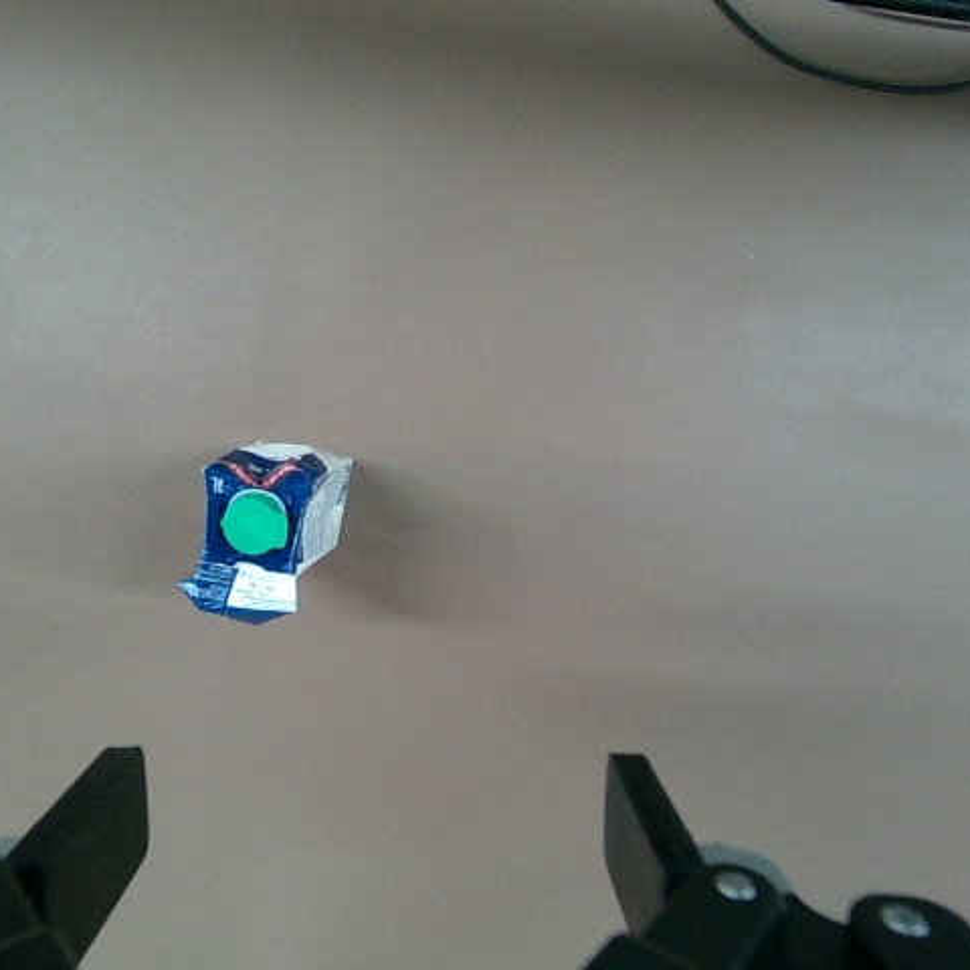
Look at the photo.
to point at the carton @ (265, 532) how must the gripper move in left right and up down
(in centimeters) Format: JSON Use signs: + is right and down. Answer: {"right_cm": -7.4, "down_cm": -0.9}
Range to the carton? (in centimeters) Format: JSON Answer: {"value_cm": 40.1}
